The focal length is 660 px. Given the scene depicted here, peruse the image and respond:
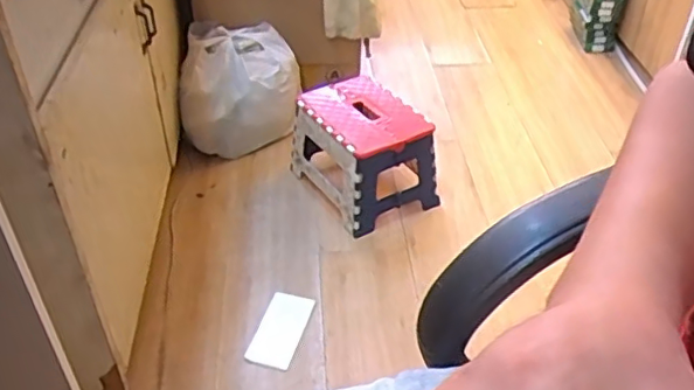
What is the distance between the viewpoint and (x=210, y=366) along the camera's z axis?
1.19m

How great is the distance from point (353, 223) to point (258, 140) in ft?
1.32

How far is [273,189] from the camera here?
5.227 feet

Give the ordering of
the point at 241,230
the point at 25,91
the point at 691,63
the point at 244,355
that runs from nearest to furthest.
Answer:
the point at 691,63
the point at 25,91
the point at 244,355
the point at 241,230

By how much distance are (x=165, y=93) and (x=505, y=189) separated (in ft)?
2.69

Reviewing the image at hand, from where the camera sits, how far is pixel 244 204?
1.56 m

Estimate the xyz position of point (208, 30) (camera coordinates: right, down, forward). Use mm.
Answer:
(-352, -417, 1686)

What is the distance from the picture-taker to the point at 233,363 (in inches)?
46.55

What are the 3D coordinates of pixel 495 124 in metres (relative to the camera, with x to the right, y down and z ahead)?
(0.394, -0.187, 1.755)

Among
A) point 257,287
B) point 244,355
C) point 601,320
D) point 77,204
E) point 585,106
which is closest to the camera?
point 601,320

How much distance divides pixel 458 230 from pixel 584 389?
124.5 cm

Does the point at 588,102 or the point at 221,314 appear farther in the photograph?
the point at 588,102

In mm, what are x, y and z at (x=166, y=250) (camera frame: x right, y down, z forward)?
(-369, 113, 1355)

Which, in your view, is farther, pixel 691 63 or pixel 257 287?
pixel 257 287

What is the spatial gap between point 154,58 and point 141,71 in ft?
0.23

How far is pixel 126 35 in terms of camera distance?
1.22 m

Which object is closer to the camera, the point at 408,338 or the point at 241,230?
the point at 408,338

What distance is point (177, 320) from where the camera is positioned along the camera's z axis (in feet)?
4.14

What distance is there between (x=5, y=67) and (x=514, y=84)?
58.97 inches

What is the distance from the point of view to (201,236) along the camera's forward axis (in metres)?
1.43

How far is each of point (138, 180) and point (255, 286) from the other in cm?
33.3

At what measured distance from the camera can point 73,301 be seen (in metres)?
0.91

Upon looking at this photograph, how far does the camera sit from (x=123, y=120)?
127.3cm
